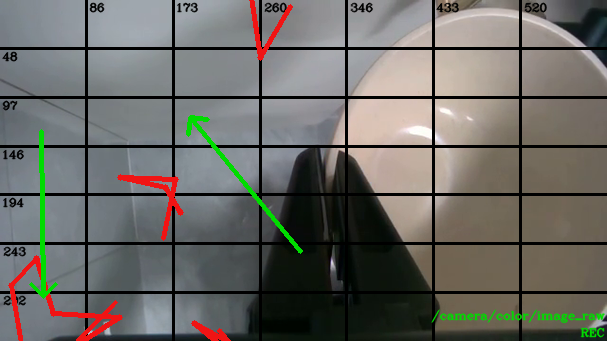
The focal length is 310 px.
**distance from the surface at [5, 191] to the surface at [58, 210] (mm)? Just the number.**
99

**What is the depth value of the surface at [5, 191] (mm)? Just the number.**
312

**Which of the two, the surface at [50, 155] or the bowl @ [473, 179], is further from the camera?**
surface at [50, 155]

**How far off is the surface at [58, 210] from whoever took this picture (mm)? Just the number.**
404

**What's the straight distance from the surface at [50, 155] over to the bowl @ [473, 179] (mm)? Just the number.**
485

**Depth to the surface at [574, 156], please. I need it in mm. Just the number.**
148

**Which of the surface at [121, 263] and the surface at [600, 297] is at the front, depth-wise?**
surface at [600, 297]

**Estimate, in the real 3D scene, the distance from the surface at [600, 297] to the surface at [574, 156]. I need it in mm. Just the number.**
64

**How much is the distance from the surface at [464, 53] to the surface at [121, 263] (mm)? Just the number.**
675

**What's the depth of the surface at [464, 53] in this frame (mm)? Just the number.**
136

